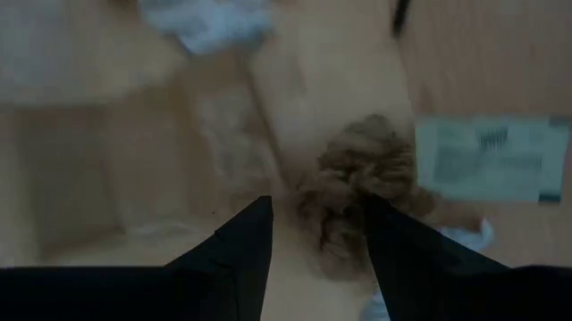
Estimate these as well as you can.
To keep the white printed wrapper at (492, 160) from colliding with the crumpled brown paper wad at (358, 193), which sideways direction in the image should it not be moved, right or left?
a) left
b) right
a)
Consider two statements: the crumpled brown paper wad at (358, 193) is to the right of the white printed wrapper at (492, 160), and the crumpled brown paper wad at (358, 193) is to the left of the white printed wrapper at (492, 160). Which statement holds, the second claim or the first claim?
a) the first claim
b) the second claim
b)
